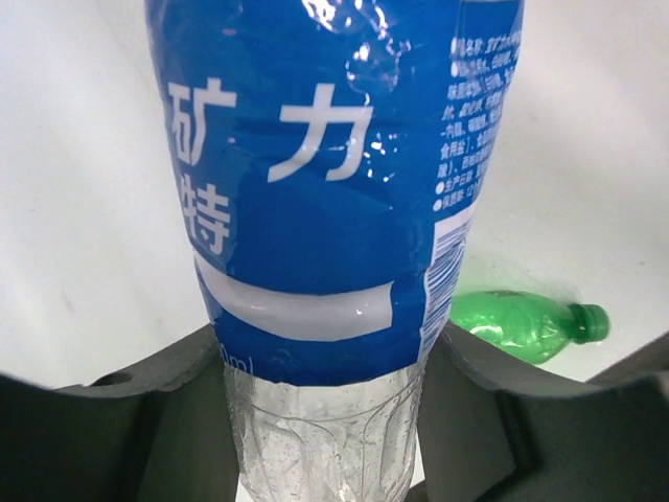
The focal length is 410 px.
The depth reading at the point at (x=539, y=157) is 36.3 centimeters.
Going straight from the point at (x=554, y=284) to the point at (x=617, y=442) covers 34.8 centimeters.
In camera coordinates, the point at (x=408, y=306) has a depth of 8.3 centimeters.
